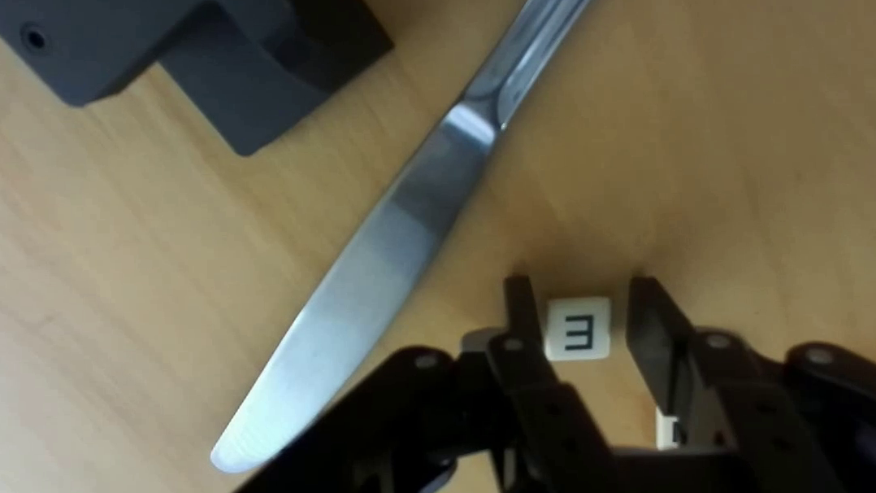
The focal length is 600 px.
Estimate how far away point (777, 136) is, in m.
0.152
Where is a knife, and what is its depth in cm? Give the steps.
Pixel: (360, 295)
Opposite edges: (390, 185), (451, 227)
Apparent span = sqrt((451 - 390)^2 + (227 - 185)^2) = 74 px
True span: about 1.9 cm
Depth = focal length * true span / apparent span = 600 * 1.9 / 74 = 15.4 cm
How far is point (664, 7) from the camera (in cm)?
14.1
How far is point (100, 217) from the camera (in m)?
0.158
